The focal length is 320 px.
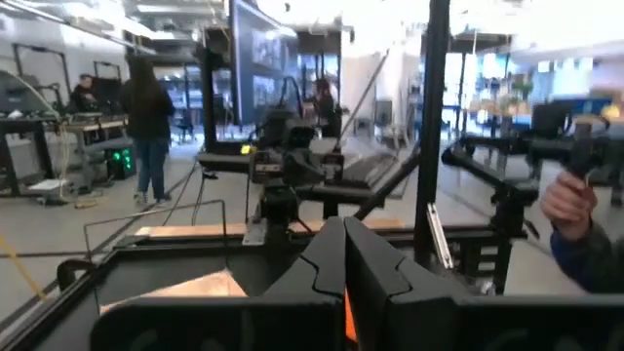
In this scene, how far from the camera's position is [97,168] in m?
4.87

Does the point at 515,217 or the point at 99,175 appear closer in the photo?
the point at 515,217

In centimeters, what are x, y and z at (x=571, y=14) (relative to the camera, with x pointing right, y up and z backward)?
(328.5, 210.4, -399.5)

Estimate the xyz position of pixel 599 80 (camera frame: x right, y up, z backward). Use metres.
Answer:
(3.569, 1.235, -3.923)

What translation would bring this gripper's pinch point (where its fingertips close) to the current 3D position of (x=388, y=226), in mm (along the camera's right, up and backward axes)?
(194, -113, -764)

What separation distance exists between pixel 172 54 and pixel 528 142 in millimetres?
5809

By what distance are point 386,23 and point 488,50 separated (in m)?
1.53

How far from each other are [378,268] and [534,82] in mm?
5427

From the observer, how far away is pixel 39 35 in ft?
14.94

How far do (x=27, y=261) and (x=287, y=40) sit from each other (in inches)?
120.69

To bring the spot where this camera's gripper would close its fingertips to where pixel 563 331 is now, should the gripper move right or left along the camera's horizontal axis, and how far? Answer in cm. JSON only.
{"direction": "right", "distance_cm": 1.9}

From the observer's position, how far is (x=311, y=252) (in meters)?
0.08

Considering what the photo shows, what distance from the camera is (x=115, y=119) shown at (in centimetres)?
514.8

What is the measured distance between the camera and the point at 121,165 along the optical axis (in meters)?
5.11

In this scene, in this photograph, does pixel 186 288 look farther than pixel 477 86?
No

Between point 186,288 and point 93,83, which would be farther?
point 93,83

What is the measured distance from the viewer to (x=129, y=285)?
0.63 metres

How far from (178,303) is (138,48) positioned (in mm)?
6473

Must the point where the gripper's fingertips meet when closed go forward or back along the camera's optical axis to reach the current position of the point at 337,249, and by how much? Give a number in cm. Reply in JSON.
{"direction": "back", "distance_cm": 3.0}

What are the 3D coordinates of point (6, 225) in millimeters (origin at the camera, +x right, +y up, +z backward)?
(-3416, -520, -3466)

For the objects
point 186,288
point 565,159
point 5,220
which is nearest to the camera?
point 186,288

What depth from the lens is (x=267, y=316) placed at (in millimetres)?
35

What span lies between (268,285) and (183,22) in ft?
18.98

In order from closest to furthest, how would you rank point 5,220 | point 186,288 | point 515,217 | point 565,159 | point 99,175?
point 186,288 → point 565,159 → point 515,217 → point 5,220 → point 99,175

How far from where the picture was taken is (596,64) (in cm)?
392.6

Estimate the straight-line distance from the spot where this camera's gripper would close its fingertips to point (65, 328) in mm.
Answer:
623

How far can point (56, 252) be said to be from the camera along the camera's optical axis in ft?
9.33
